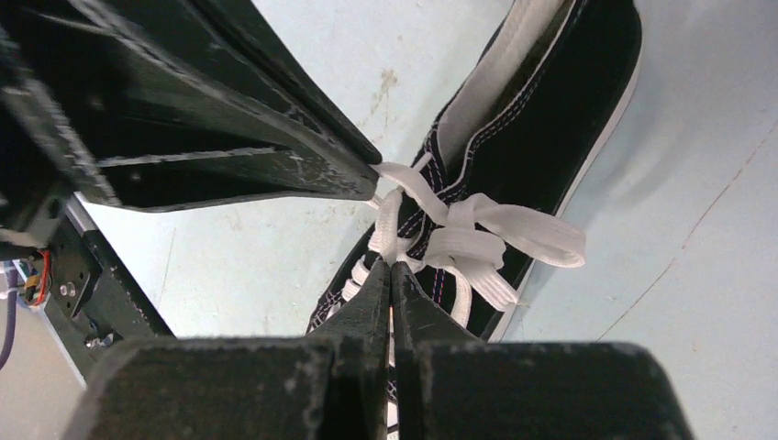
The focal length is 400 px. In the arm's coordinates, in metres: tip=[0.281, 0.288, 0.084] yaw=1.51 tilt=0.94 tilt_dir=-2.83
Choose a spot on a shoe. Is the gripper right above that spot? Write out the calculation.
Shoe: pixel (525, 124)
Spot straight below the gripper: (452, 249)
Offset right in the picture: about 0.044 m
Offset up in the picture: about 0.054 m
Picture right, in the arm's axes = (cos(yaw), sin(yaw)) = (cos(1.51), sin(1.51)) = (0.061, 0.998)
Picture up, in the arm's axes = (-sin(yaw), cos(yaw)) = (-0.998, 0.061)
Move = offset right * picture right + offset up * picture up = 0.044 * (0.061, 0.998) + 0.054 * (-0.998, 0.061) = (-0.051, 0.047) m
Goal = tip + move = (0.281, 0.288) + (-0.051, 0.047) = (0.230, 0.335) m
Distance to move = sqrt((-0.051)^2 + 0.047^2) = 0.069 m
Lined up (within 0.02 m)? 0.069 >= 0.02, so no
